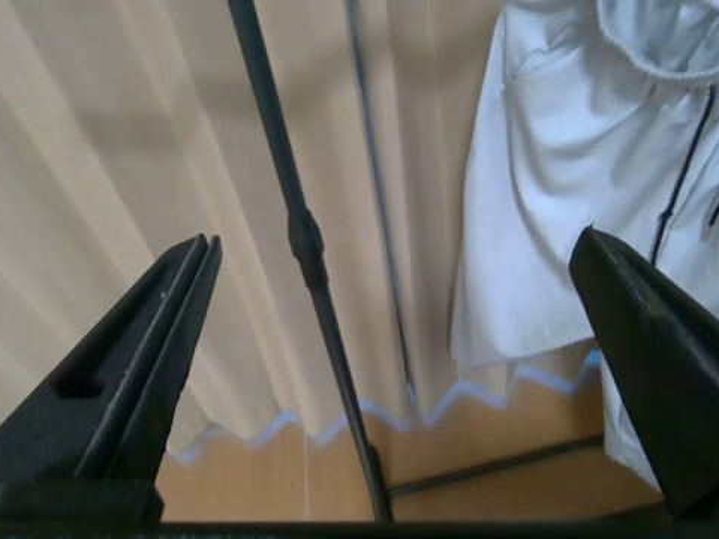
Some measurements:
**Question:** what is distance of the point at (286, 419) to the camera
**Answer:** Roughly 47.9 in.

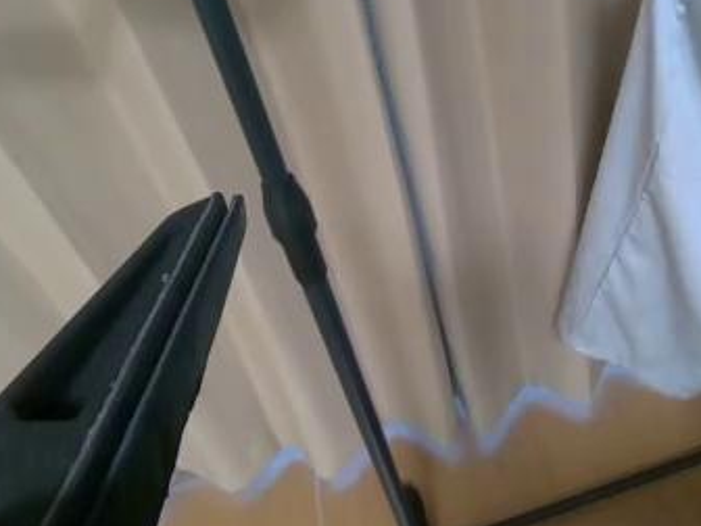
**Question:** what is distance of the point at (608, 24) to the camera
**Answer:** Roughly 26.5 in.

